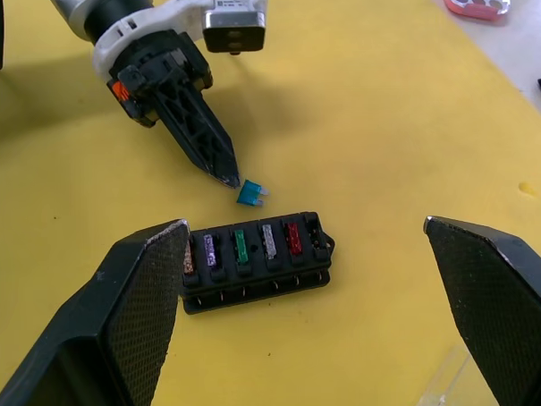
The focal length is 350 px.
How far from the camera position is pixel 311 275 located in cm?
22.0

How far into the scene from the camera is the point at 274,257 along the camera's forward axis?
0.203 m

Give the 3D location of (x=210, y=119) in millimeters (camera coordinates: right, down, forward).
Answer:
(-37, -51, 218)

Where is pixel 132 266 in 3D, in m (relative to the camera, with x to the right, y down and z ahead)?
(-0.026, 0.012, 0.069)

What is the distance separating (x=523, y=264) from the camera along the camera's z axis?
2.63 inches

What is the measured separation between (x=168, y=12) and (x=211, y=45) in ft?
0.112

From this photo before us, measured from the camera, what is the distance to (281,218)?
0.218 meters

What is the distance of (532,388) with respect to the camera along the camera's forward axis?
6.2 cm

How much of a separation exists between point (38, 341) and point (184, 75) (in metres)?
0.188

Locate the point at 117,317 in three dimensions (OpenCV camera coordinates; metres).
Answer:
(-0.026, 0.019, 0.061)

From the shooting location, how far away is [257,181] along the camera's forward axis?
10.32 inches

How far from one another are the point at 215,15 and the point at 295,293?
18.4 cm

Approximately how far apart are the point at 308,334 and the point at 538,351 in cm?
17.2

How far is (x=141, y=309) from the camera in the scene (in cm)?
7.1

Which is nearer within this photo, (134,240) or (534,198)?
(134,240)

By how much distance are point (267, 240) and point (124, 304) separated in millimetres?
143

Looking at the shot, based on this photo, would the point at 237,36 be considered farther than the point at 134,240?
Yes

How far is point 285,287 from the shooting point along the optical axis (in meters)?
0.214

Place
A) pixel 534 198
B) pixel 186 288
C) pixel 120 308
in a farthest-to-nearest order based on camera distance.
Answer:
pixel 534 198, pixel 186 288, pixel 120 308

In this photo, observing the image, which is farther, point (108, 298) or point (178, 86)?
point (178, 86)

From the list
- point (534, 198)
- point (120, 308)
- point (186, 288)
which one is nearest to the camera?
point (120, 308)

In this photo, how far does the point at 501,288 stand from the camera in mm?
69

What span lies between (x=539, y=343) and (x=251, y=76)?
28.9cm
